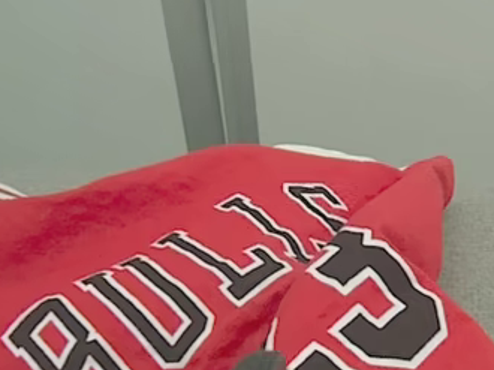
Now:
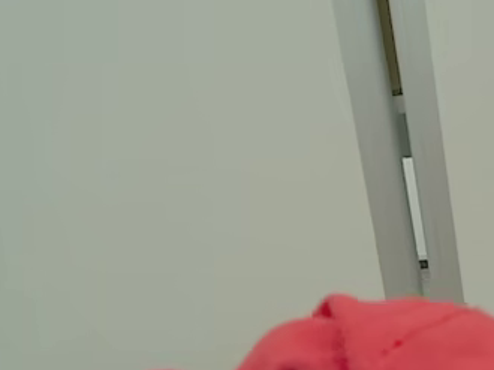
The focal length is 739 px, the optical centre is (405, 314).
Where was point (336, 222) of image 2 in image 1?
out of view
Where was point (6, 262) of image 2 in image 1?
out of view
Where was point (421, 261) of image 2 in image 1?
out of view
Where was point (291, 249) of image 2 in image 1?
out of view
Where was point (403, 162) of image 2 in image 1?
out of view
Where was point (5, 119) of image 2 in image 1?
out of view
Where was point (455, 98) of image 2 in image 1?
out of view
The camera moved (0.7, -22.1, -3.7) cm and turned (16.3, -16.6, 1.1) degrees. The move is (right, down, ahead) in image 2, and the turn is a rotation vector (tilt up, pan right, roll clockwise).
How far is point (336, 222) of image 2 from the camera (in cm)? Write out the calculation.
Same point in image 1: out of view, so can't triangulate
Depth ≈ 73.3 cm
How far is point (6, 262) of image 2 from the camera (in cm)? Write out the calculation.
Same point in image 1: out of view, so can't triangulate
Depth ≈ 86.0 cm
